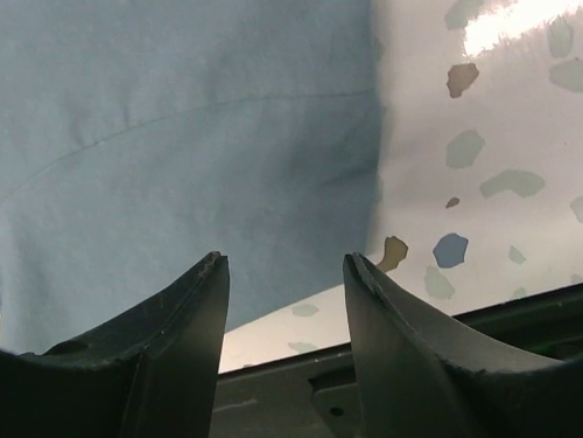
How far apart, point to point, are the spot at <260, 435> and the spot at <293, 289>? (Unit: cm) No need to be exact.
From the spot at <260, 435> to the spot at <293, 289> it is 10 cm.
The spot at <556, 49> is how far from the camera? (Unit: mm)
The spot at <556, 49> is at a depth of 127 mm.
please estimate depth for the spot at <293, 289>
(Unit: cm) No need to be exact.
The z-distance from the camera to the spot at <293, 289> is 19 cm.
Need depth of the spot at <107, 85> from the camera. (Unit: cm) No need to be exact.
The z-distance from the camera to the spot at <107, 85> is 16 cm.
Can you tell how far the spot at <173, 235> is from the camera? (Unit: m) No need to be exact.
Seen from the camera, the spot at <173, 235> lies at a depth of 0.19 m.
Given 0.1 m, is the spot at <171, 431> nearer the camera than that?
yes
